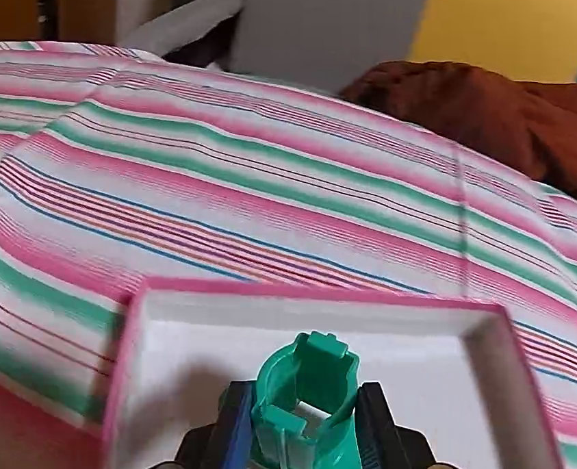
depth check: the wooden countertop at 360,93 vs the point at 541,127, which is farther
Not in this picture.
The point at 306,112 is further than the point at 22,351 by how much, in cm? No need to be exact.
21
